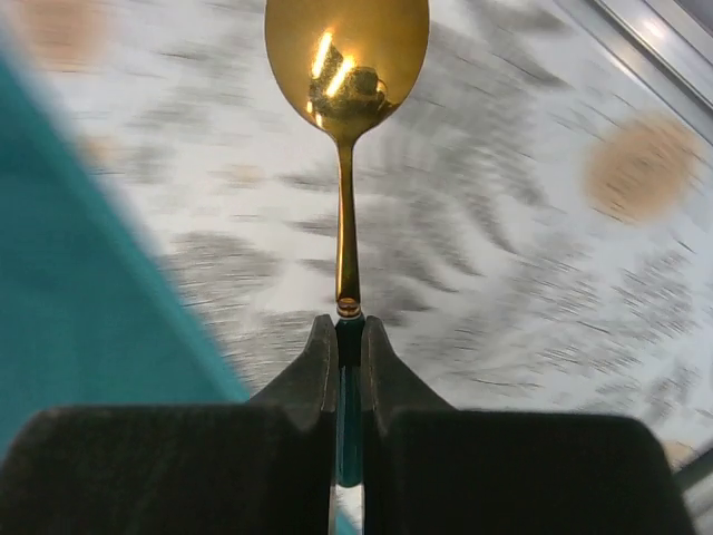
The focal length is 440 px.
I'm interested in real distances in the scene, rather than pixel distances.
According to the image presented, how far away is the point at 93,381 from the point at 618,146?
25.8 centimetres

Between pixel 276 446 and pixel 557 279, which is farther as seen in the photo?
pixel 557 279

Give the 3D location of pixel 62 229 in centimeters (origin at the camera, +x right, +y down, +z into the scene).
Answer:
(-12.9, -1.9, 19.0)

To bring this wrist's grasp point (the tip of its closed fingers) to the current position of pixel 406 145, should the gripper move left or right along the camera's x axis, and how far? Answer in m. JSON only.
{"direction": "right", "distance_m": 0.020}

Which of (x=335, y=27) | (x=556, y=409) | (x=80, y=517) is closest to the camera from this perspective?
(x=80, y=517)

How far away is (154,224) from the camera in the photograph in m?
0.188

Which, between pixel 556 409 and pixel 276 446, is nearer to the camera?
pixel 276 446

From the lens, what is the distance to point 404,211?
17.6 cm

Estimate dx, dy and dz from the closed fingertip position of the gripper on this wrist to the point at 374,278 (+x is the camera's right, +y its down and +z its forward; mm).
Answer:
(9, -17, 39)

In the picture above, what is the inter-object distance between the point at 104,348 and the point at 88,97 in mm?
114

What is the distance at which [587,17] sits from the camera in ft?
0.485

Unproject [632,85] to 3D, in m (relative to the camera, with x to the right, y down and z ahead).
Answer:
(0.097, -0.066, 0.153)

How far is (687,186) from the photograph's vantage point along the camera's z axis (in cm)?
16.3

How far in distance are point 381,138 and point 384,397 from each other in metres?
0.113

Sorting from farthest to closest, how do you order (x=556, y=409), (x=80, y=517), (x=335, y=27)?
(x=556, y=409) → (x=335, y=27) → (x=80, y=517)

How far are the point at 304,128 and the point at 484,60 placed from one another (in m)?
0.070

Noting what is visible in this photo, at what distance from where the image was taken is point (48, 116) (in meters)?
0.175

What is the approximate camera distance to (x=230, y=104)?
0.168 meters

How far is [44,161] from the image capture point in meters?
0.180

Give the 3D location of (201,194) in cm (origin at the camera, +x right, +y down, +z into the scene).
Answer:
(-6.5, -3.2, 18.2)

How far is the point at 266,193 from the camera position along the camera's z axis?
0.588 ft

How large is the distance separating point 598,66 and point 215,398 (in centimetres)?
21.5

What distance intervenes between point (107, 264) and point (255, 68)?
10.9 cm

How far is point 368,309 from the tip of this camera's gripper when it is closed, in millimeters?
45

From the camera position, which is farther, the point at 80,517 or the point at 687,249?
the point at 687,249

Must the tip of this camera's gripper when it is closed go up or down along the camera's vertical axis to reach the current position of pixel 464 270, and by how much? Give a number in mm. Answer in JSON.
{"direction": "up", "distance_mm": 20}

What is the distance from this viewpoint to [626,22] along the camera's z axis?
0.483 ft
